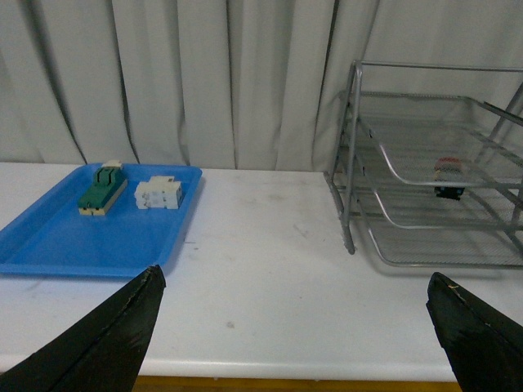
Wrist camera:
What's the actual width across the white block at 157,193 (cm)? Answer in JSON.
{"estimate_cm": 8.4}
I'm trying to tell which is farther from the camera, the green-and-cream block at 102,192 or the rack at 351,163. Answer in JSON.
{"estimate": "green-and-cream block"}
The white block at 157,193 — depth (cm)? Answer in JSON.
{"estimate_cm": 59.4}
